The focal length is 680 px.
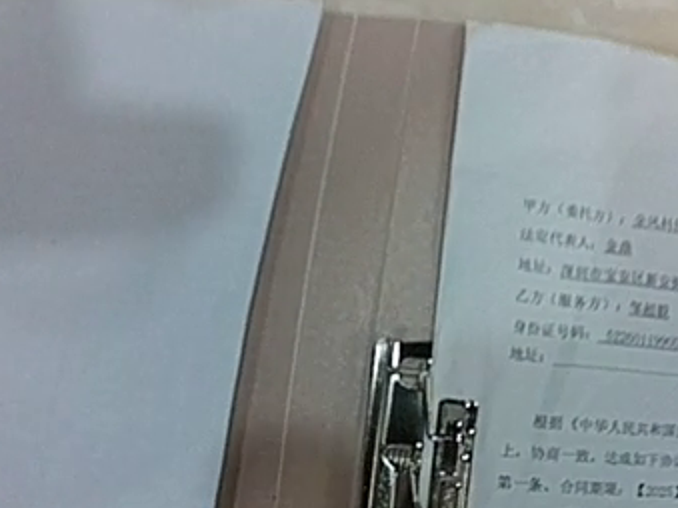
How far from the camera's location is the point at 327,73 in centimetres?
21.0

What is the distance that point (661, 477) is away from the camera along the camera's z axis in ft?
0.56

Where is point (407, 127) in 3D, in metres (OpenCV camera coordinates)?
(0.020, -0.038, 0.204)

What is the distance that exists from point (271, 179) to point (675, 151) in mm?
125

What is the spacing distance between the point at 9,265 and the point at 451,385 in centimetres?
14.2

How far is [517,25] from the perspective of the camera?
0.690 feet

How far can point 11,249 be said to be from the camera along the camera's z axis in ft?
0.67

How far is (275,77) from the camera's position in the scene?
209 mm

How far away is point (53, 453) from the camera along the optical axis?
188 millimetres

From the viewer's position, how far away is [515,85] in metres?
0.20

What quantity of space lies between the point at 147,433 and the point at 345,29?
0.453 ft

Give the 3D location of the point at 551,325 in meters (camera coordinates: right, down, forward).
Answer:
(0.060, 0.020, 0.185)

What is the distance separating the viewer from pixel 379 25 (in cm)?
21.3

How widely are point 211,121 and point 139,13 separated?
2.08 inches

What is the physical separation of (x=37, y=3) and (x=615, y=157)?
20.9 cm

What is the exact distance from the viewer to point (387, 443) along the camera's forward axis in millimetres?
179

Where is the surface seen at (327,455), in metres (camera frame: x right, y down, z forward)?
(-0.004, 0.055, 0.183)

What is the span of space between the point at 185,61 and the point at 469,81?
3.58 inches
